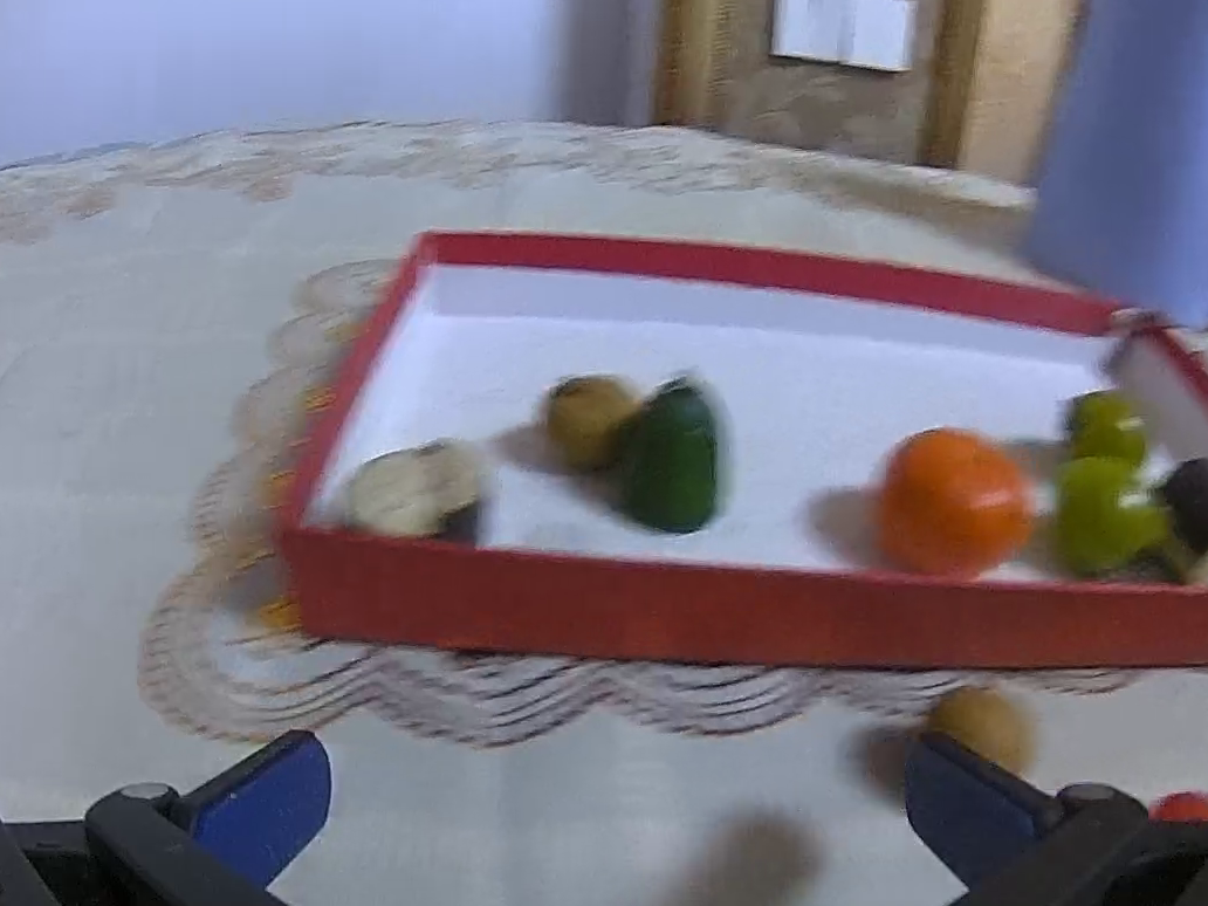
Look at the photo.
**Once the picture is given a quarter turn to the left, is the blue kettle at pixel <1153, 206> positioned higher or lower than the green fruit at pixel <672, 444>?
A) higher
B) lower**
A

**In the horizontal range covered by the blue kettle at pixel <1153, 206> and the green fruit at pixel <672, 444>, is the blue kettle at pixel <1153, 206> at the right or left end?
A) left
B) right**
B

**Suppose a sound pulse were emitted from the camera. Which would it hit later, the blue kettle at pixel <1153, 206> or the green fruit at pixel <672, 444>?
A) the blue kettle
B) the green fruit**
A

